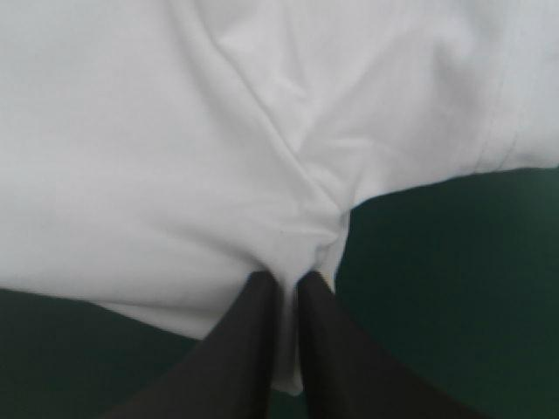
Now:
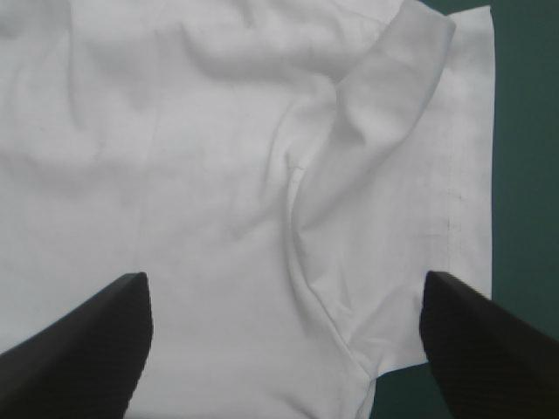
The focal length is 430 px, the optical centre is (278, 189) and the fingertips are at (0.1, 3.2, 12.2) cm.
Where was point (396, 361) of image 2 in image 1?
[387, 182]
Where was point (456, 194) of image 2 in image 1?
out of view
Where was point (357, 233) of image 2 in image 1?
out of view
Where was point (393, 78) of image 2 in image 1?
out of view
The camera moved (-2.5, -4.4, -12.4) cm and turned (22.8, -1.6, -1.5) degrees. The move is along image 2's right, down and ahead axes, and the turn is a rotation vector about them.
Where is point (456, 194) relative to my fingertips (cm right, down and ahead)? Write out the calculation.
Same point in image 1: out of view, so can't triangulate
Estimated depth ≈ 23.9 cm
Right of the camera = (x − centre x) × depth / focal length = (456 − 278) × 23.9 / 430 = 9.9 cm
Down from the camera = (y − centre y) × depth / focal length = (194 − 189) × 23.9 / 430 = 0.3 cm
Offset = (right, down, depth) − fingertips = (9.9, 0.3, 23.9) − (0.1, 3.2, 12.2) = (9.8, -2.9, 11.7) cm
If I closed now, would that point be between the fingertips? no
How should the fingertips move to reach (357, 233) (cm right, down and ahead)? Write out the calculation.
Same point in image 1: out of view, so can't triangulate
Estimated depth ≈ 25.0 cm
Right of the camera = (x − centre x) × depth / focal length = (357 − 278) × 25.0 / 430 = 4.6 cm
Down from the camera = (y − centre y) × depth / focal length = (233 − 189) × 25.0 / 430 = 2.6 cm
Offset = (right, down, depth) − fingertips = (4.6, 2.6, 25.0) − (0.1, 3.2, 12.2) = (4.5, -0.6, 12.8) cm
If I closed now, would that point be between the fingertips? no
